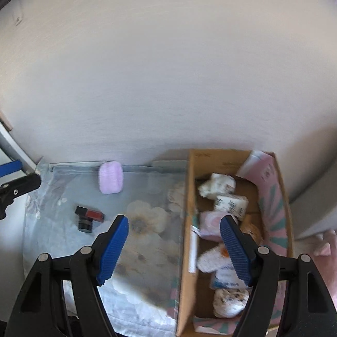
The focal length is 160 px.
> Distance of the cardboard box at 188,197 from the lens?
24.8cm
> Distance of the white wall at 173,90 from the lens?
22.7cm
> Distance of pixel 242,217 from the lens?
29.0cm
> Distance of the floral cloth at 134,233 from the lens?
30.2cm
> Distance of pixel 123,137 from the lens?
31.6cm
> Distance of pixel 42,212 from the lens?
35.0cm
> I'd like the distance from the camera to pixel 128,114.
26.9cm
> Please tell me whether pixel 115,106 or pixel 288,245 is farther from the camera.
Pixel 115,106
